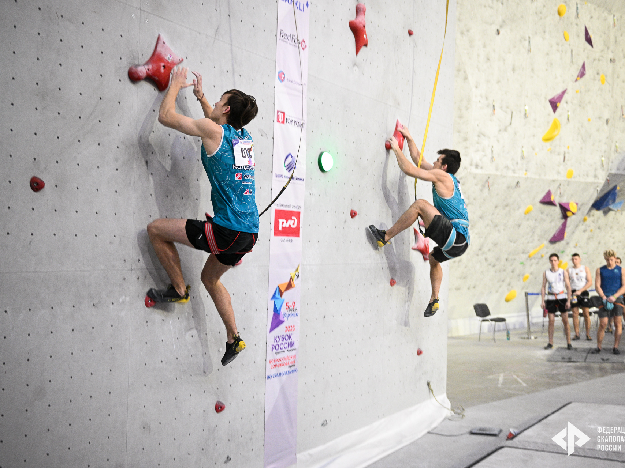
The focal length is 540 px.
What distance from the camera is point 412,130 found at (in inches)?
168

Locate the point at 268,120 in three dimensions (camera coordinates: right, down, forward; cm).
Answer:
(-24, -62, 294)

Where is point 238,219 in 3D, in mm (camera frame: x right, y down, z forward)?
(-320, -60, 2312)

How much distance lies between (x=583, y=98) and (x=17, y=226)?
10.6m

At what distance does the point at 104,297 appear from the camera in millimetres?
2162

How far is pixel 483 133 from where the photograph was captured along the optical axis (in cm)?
888

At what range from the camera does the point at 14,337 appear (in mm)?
1865

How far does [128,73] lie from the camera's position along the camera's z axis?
7.32 feet

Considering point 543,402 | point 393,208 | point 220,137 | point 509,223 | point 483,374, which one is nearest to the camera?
point 220,137

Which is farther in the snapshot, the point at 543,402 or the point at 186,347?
the point at 543,402

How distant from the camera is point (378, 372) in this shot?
3.89 meters

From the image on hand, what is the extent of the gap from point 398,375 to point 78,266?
9.00 feet

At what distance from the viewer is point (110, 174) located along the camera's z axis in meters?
2.18

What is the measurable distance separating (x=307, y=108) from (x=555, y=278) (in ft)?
19.0

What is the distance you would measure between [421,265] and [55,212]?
308cm

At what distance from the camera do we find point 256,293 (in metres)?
2.91

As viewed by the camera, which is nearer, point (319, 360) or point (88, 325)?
point (88, 325)

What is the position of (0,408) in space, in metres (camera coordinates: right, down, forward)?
(-1.07, 0.60, 1.82)

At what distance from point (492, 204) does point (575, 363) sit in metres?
3.24

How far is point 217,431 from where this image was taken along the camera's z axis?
105 inches

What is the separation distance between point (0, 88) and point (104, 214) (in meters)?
0.58

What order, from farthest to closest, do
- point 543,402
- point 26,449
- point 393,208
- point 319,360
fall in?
point 543,402, point 393,208, point 319,360, point 26,449
